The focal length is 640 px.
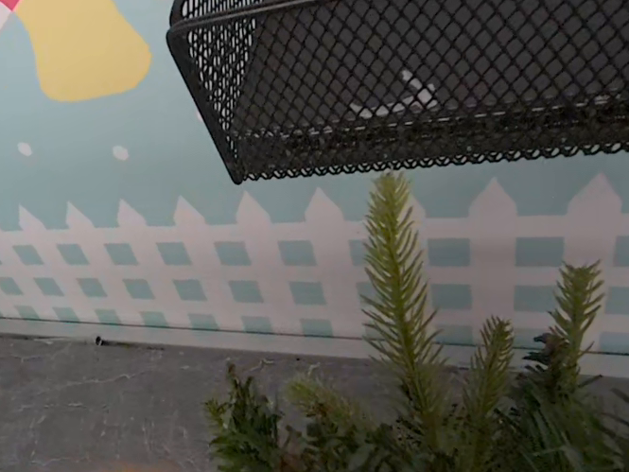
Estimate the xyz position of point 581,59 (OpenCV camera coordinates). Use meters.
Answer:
(0.075, -0.049, 0.224)

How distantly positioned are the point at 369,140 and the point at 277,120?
0.036 meters

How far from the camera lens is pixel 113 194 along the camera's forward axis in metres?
0.563

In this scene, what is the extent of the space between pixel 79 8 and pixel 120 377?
35.3 centimetres

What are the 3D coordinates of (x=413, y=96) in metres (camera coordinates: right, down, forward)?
(0.030, -0.044, 0.241)

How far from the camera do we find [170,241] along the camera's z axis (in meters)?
0.594

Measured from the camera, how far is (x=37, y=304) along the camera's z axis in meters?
0.713

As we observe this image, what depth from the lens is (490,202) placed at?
1.672ft

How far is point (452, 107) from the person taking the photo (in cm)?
24.5

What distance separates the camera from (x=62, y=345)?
0.674 meters

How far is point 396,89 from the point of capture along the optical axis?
0.240m

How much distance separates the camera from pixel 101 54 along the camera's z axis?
1.520 ft

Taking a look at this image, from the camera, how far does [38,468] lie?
1.873 ft

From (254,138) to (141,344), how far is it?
18.14 inches

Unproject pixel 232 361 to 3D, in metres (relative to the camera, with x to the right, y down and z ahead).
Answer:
(-0.085, 0.117, 0.627)
